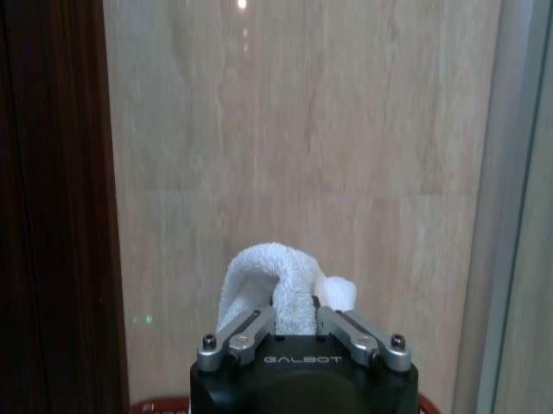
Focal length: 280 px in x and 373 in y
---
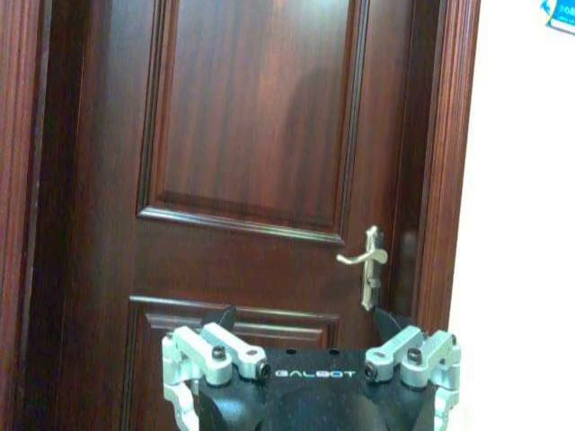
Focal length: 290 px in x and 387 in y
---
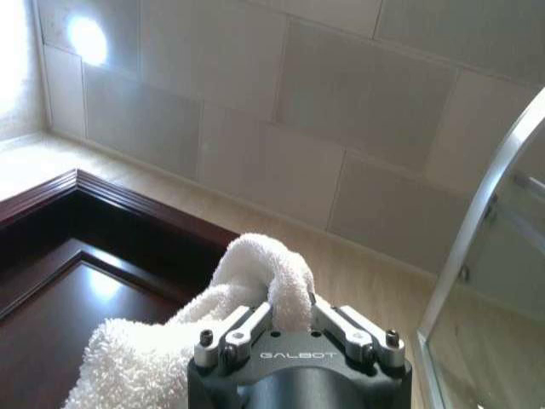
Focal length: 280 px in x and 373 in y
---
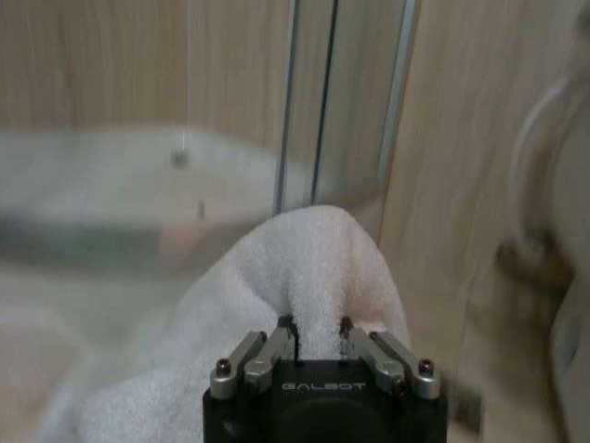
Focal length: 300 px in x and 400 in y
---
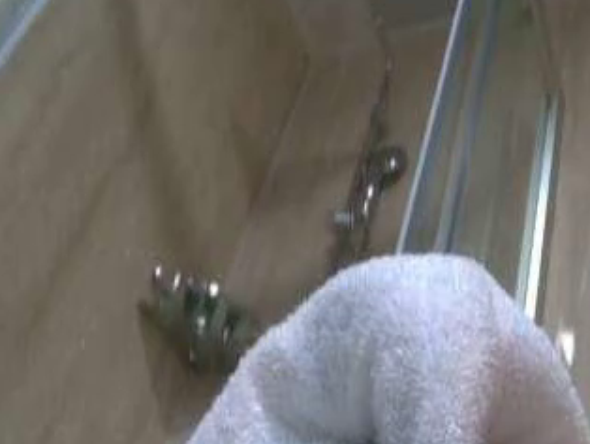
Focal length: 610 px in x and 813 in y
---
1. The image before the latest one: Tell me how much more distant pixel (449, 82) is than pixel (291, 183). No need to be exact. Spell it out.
Eleven centimetres.
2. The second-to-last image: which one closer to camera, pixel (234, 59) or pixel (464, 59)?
Pixel (464, 59).
